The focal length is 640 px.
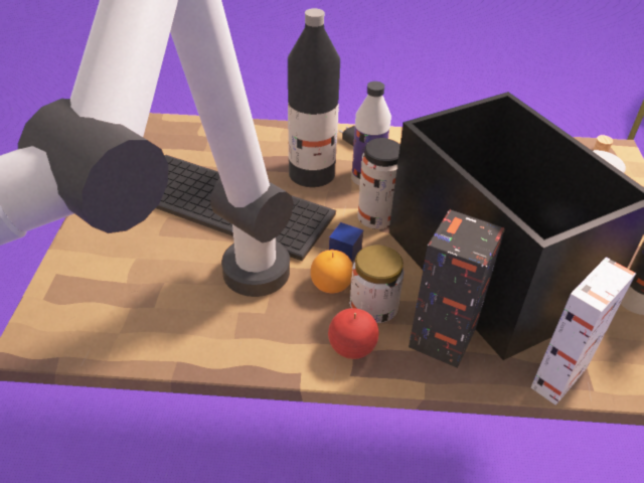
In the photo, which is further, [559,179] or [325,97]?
[325,97]

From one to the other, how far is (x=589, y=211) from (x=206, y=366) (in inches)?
23.18

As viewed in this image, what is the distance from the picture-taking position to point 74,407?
186.9 centimetres

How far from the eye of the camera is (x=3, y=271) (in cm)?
225.7

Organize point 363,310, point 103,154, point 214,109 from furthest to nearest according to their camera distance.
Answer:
point 363,310 > point 214,109 > point 103,154

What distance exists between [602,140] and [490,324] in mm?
577

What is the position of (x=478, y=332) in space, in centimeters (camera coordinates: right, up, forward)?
(22.9, -13.3, 94.2)

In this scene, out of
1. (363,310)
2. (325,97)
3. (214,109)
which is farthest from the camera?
(325,97)

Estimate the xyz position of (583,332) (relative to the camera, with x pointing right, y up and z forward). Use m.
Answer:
(0.308, -0.107, 0.760)

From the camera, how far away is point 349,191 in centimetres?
117.6

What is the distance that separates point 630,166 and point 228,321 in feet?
2.76

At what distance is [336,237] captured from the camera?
1024 mm

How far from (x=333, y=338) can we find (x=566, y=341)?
296 mm

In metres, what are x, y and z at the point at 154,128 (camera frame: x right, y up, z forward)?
(-0.341, 0.230, 1.311)

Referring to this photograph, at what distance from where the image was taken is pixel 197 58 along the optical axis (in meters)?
0.69

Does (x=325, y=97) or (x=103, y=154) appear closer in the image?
(x=103, y=154)

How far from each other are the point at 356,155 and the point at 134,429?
112.6cm

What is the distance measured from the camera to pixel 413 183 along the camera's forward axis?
0.98 m

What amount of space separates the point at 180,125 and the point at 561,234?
829 millimetres

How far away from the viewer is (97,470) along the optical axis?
173.0cm

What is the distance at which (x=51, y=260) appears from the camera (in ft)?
3.38

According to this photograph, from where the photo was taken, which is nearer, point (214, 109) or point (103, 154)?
point (103, 154)

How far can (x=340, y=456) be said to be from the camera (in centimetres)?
177.7
